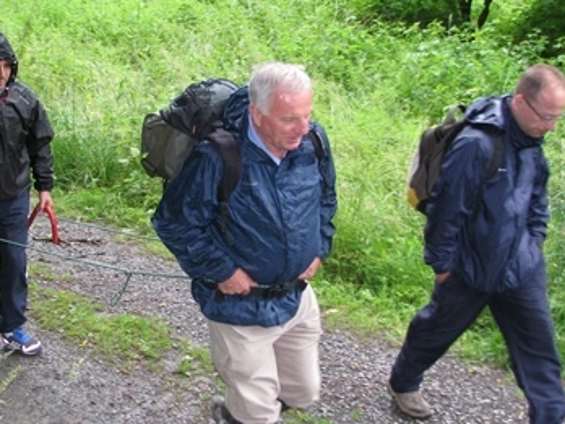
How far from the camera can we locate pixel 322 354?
511 cm

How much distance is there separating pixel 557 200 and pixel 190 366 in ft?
9.89

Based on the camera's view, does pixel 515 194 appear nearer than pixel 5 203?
Yes

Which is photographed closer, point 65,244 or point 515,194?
point 515,194

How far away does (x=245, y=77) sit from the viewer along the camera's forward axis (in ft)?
30.1

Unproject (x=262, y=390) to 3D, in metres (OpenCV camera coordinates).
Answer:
(-0.09, 0.78, 3.34)

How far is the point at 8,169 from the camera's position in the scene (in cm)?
442

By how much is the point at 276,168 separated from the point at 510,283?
1435 mm

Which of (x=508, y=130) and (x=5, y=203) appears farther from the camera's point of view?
(x=5, y=203)

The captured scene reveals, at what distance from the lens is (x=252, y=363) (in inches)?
130

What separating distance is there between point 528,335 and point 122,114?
5.56m

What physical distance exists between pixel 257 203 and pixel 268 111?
15.7 inches

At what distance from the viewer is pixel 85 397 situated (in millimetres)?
4342

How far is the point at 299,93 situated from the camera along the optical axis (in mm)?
2962

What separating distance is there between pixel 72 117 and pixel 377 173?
11.4 feet

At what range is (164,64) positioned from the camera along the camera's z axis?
1001 centimetres

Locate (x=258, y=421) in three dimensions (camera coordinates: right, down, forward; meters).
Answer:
(-0.10, 0.91, 3.33)

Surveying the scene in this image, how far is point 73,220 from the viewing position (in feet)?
23.4

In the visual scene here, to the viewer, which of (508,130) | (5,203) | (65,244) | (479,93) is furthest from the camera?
(479,93)

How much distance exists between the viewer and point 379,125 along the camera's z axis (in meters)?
8.20

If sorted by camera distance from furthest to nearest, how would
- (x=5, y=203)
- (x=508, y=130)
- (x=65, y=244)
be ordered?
(x=65, y=244), (x=5, y=203), (x=508, y=130)

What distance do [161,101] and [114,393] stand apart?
16.0 ft

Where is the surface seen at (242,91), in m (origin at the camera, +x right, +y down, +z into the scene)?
(-0.17, -0.51, 3.25)
